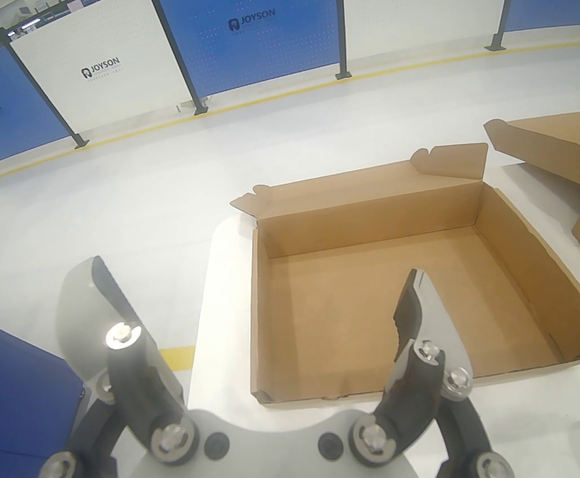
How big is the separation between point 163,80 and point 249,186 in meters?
1.809

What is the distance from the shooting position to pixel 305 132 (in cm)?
220.4

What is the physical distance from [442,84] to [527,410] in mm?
2768

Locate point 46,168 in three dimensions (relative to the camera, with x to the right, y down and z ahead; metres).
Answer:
(-2.753, -0.814, 2.849)

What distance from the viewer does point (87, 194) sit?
224.7cm

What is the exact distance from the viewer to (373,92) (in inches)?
97.40

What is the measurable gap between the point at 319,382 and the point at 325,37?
3018 millimetres

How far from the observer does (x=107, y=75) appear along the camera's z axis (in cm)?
261.0

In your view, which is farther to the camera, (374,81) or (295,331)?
(374,81)

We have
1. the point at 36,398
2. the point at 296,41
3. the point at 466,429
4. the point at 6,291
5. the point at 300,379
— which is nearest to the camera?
the point at 466,429

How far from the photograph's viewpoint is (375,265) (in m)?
0.381

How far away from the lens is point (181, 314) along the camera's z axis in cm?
127.9

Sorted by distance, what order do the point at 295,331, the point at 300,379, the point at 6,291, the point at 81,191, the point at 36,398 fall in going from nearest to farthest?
the point at 300,379, the point at 295,331, the point at 36,398, the point at 6,291, the point at 81,191

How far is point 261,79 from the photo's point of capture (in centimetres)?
278.4

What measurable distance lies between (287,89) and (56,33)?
221.2 cm

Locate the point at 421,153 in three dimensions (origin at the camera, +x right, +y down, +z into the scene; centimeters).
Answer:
(26.6, -17.2, 56.5)

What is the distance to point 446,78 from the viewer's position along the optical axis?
2420mm

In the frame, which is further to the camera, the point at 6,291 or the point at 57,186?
the point at 57,186

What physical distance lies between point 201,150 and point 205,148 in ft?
0.124

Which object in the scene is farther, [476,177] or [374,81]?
[374,81]

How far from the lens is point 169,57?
2.567m

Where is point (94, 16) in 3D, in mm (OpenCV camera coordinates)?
(-1709, -1964, 2241)

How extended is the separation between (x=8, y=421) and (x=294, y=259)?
1.092m
